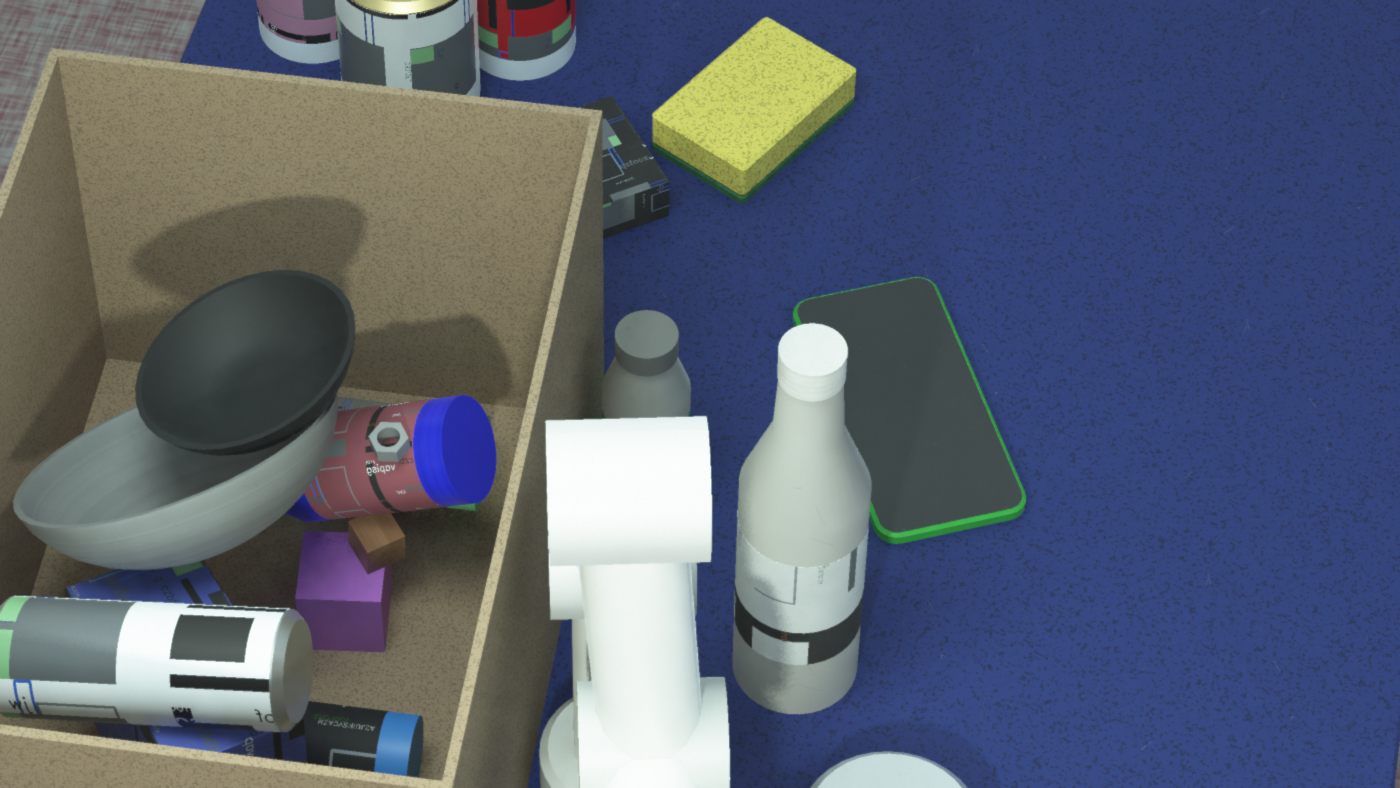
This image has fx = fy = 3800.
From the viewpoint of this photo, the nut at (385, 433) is 5.7 ft away.
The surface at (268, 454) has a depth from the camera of 5.8 ft.
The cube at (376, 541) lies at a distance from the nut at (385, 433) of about 0.2 ft.
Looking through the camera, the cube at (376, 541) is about 5.9 ft away.
